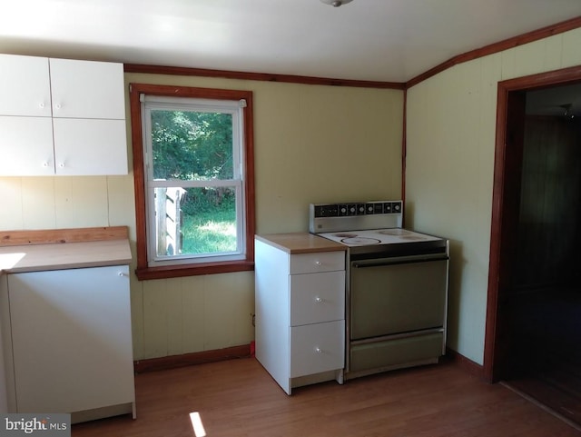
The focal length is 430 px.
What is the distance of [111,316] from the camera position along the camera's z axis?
2168 mm

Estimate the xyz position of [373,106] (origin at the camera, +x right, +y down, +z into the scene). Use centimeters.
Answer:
(65, -87, 331)

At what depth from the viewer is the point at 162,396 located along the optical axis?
254 centimetres

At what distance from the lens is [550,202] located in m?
4.75

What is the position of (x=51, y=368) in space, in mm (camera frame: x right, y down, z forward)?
(-1184, 742, 2107)

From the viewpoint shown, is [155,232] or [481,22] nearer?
[481,22]

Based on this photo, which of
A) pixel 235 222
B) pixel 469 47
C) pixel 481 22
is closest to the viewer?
pixel 481 22

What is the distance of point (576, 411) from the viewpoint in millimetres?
2365

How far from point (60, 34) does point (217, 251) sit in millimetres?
1613

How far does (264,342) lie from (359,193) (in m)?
1.35

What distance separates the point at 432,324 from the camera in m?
2.84

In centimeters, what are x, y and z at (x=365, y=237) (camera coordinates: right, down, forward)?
(51, 13, 291)

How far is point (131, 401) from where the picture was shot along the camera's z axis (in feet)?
7.43

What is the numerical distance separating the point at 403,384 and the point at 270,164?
171cm

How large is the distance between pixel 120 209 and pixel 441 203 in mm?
2192

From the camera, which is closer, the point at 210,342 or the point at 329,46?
the point at 329,46

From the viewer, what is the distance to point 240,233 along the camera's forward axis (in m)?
3.09

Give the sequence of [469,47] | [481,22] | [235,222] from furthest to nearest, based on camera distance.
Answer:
[235,222] → [469,47] → [481,22]

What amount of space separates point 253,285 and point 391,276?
1002 millimetres

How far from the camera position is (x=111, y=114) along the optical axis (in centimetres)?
239

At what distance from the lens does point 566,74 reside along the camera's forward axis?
7.05ft

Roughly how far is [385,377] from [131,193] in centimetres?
203
